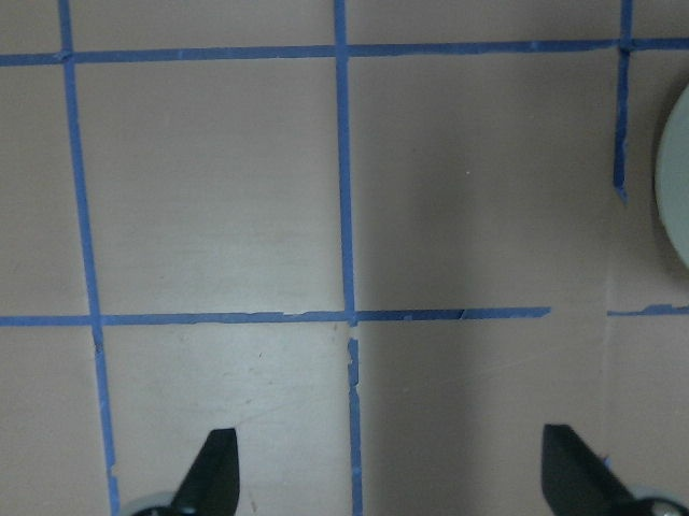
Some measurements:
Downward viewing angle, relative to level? approx. 82 deg
